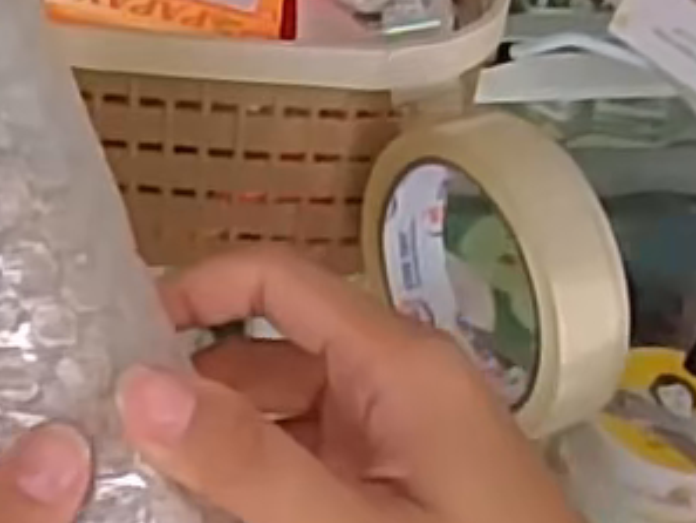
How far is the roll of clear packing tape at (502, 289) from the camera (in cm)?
41.2
